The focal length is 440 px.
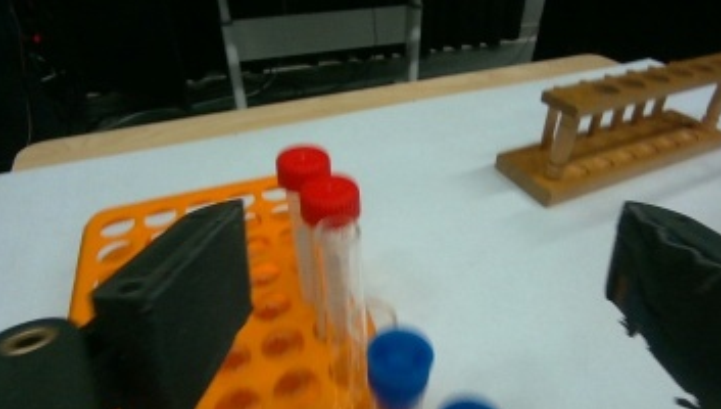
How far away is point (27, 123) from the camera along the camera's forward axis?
4.179 feet

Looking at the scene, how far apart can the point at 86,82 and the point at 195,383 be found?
85.53 inches

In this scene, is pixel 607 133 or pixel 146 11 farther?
pixel 146 11

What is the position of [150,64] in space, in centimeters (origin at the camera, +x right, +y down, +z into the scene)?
(-75.1, -50.1, 163.8)

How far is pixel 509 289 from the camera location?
277mm

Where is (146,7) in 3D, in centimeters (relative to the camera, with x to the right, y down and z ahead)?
(-69.5, -64.1, 148.7)

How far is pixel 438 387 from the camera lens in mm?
224

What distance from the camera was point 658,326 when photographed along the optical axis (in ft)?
0.244

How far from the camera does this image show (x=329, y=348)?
0.603ft

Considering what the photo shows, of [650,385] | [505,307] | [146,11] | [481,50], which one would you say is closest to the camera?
[650,385]

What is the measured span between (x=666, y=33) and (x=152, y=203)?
1262 millimetres

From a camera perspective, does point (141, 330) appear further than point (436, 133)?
No

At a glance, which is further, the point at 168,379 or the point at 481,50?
the point at 481,50

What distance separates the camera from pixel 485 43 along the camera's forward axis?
2.589 m

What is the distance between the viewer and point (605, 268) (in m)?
0.290

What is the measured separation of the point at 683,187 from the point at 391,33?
168.8cm

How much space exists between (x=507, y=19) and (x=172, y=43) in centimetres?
188.1

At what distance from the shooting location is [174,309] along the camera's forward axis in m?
0.068

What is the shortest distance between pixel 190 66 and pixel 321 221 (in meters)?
2.203

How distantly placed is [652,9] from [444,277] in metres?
1.198

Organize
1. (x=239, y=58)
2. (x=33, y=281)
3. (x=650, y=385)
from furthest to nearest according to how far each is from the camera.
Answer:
1. (x=239, y=58)
2. (x=33, y=281)
3. (x=650, y=385)

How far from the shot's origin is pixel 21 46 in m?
1.222

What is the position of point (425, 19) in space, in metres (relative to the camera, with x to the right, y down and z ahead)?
(0.350, -0.983, 2.348)
